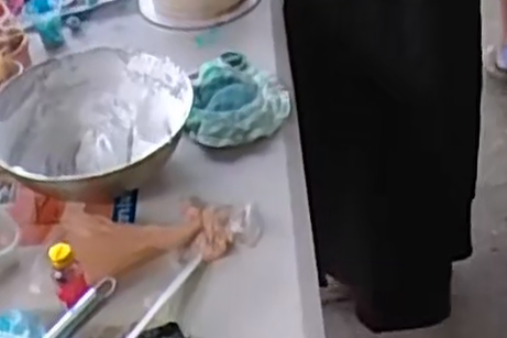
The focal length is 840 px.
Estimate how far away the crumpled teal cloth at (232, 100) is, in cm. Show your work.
Edges: (192, 104), (292, 104)
Actual size ≈ 12.8 cm
Size in pixels = 292 - 192 = 100 px
Distance = focal length · actual size / size in pixels = 840 · 12.8 / 100 = 107.5 cm
